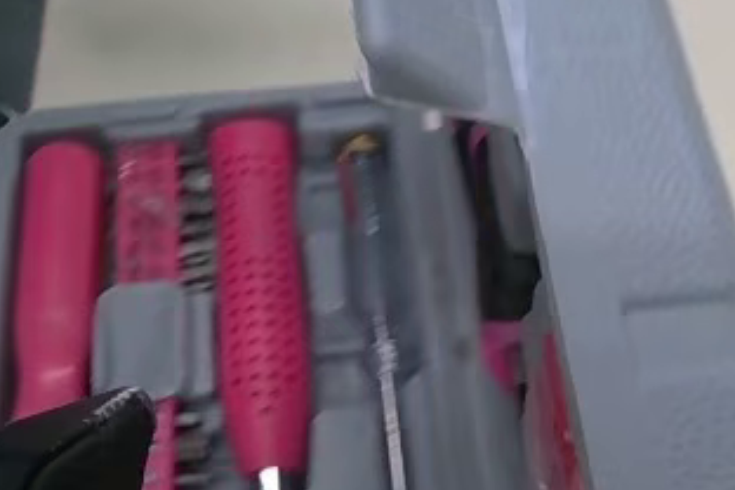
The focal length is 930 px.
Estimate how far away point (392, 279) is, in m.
0.245
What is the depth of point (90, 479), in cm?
8.0
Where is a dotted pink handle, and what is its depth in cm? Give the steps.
Pixel: (250, 151)
Endpoints: (218, 299), (303, 294)
Size in the image = √((303 - 218)² + (299 - 294)²) = 85 px
Actual size ≈ 2.1 cm
Distance = focal length · actual size / size in the image = 930 · 2.1 / 85 = 23.0 cm
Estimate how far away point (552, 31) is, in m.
0.099
